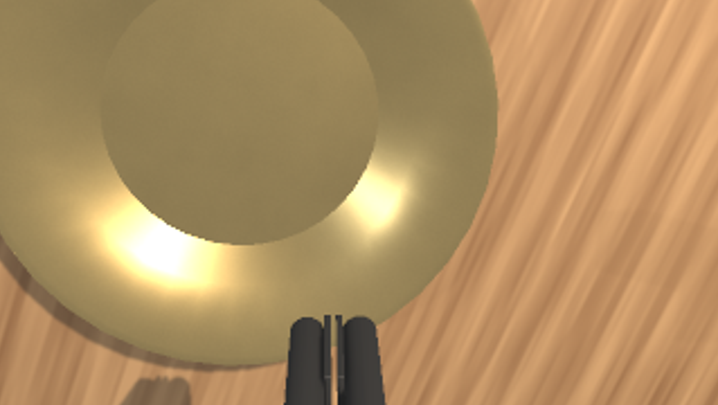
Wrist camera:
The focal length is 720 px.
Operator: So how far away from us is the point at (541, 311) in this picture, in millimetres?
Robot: About 278 millimetres
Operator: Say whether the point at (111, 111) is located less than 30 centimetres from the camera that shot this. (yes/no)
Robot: Yes
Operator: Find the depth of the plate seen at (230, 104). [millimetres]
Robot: About 236 millimetres
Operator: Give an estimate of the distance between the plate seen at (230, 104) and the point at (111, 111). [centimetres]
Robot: About 3.9 centimetres
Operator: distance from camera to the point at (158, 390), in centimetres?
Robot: About 27.6 centimetres
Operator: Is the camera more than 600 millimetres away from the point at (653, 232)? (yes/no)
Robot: No
